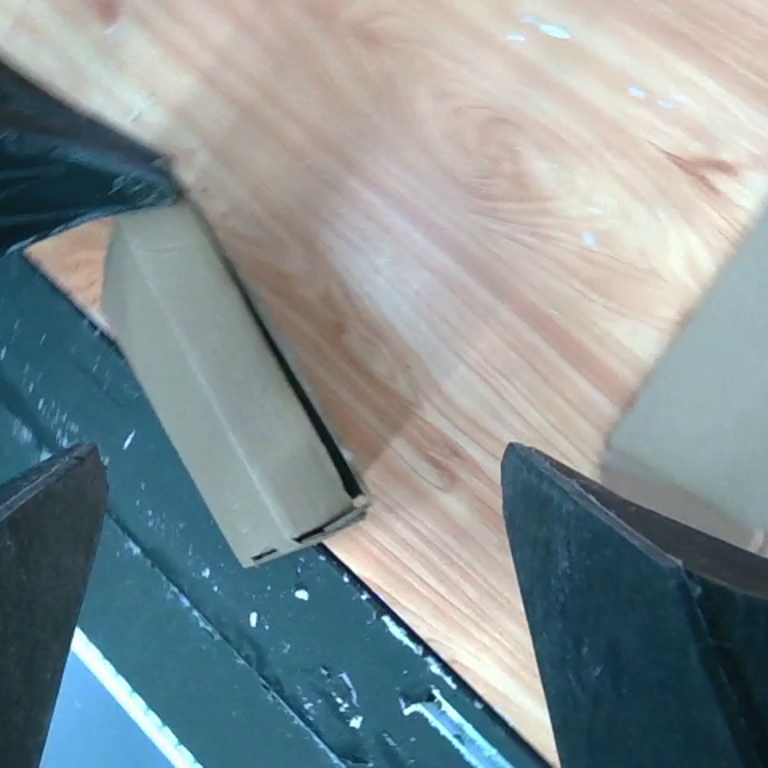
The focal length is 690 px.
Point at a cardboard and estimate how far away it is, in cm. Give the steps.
Pixel: (277, 480)
Edges: (129, 214), (312, 543)
Size in the image = √((312 − 129)² + (543 − 214)²) = 376 px
True size ≈ 12.4 cm
Depth = focal length × true size ÷ size in the image = 690 × 12.4 ÷ 376 = 22.8 cm
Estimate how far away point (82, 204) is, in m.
0.22
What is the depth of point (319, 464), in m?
0.22
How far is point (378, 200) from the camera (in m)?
0.28
